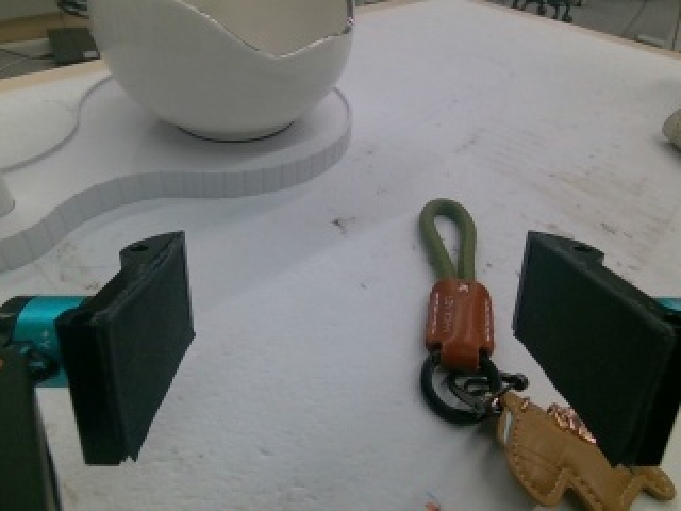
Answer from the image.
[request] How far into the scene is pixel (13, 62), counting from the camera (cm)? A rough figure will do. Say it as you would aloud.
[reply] One hundred seventy-nine centimetres.
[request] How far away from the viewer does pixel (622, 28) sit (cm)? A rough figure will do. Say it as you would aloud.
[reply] Three hundred ten centimetres.
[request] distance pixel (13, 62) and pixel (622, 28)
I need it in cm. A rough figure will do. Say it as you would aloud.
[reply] Three hundred fifty centimetres.
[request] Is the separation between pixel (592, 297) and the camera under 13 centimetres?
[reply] Yes.
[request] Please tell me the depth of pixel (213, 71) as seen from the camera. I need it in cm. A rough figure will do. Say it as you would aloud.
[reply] Twenty centimetres.
